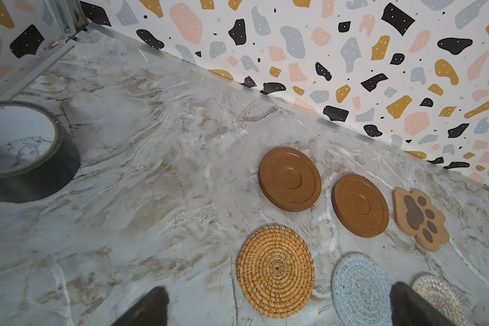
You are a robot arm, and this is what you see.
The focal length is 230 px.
Q: I'm trying to tell which is farther from the camera, the rattan coaster located at 276,269 or the paw coaster located at 419,219.
A: The paw coaster
Q: Would a ruler show the rattan coaster located at 276,269 as wider than 7 cm?
A: Yes
Q: Between the rattan coaster located at 276,269 and the paw coaster located at 419,219, what's the distance?
A: 30.5 cm
